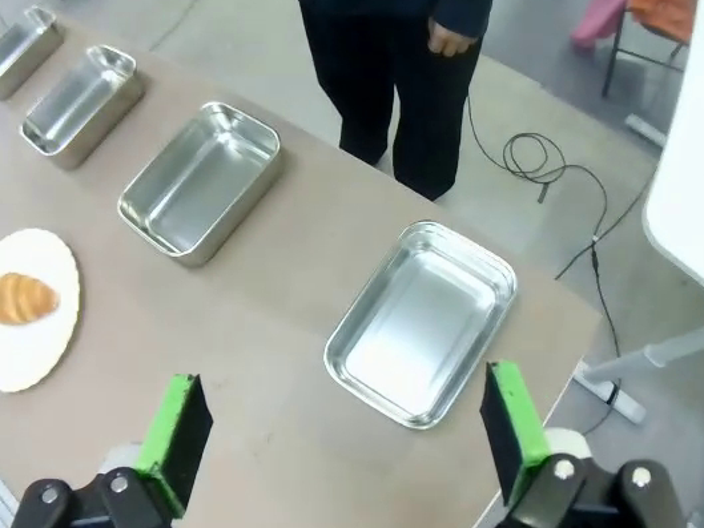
In three-dimensional space, how far apart are the spot at pixel (206,350) and the spot at pixel (221,156)?
about 244 millimetres
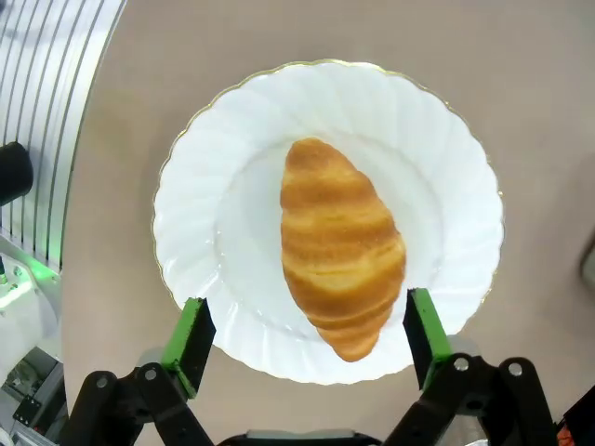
In three-dimensional space, how far apart are the spot at pixel (475,413) and the spot at pixel (111,54)?
about 262 millimetres
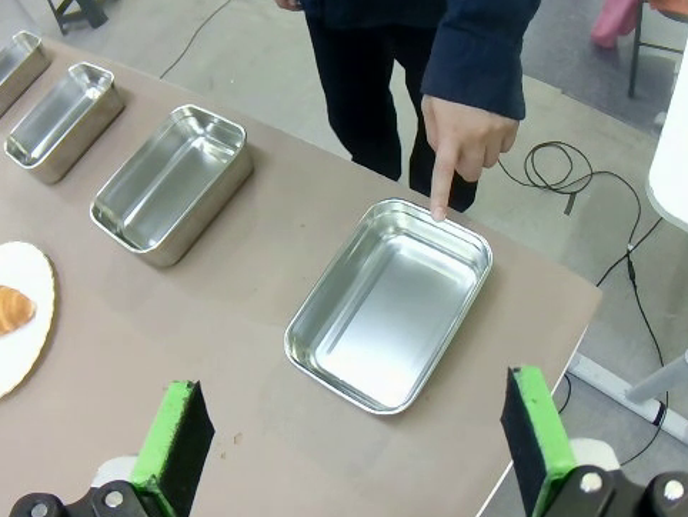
In three-dimensional space, how far apart are the spot at pixel (434,339) and the spot at pixel (514,149)?
about 1337 millimetres
